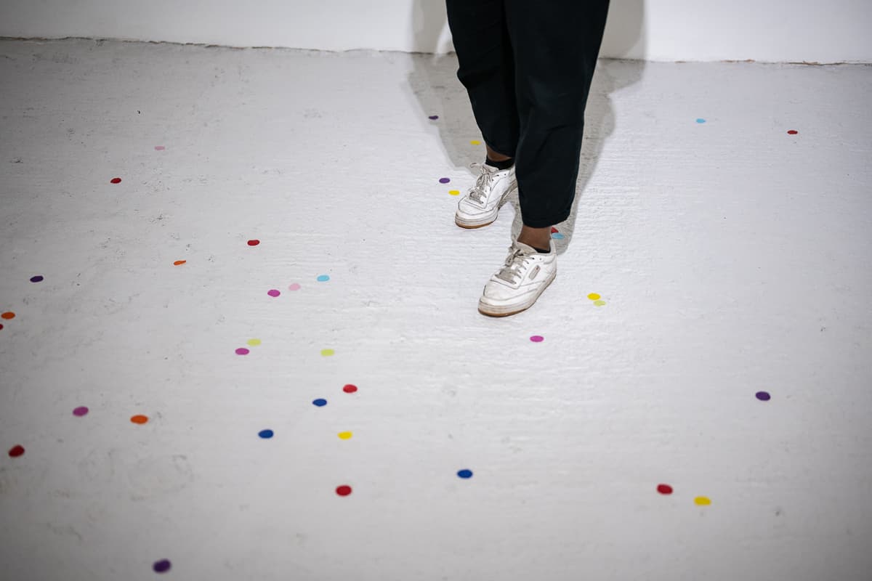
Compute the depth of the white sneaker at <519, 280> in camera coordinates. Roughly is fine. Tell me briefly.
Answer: Depth: 3.2 metres.
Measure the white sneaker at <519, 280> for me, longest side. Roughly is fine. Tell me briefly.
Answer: It's about 0.3 metres long.
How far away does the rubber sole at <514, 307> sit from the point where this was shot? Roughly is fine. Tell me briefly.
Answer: It's roughly 3.2 metres from the lens.
